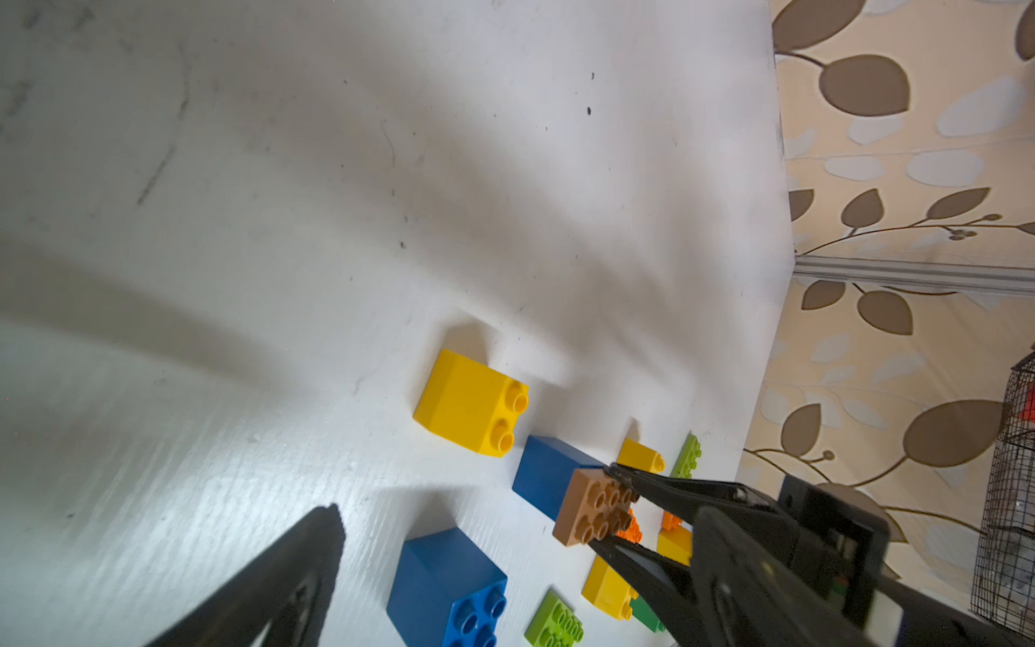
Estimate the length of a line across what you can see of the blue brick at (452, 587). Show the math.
Physical size ≈ 5.0 cm
Edges: (392, 587), (505, 587)
Size in the image = 505 - 392 = 113 px
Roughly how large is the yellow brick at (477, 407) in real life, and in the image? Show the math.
Physical size ≈ 4.0 cm
Edges: (426, 385), (514, 424)
Size in the image = √((514 - 426)² + (424 - 385)²) = 96 px
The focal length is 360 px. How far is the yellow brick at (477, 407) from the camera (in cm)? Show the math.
Distance = focal length · physical size / size in the image = 360 · 4.0 / 96 = 15.0 cm
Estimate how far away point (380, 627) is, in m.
0.162
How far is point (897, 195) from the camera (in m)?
0.563
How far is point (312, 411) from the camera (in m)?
0.125
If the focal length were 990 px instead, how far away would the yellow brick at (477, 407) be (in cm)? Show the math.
Distance = focal length · physical size / size in the image = 990 · 4.0 / 96 = 41.2 cm
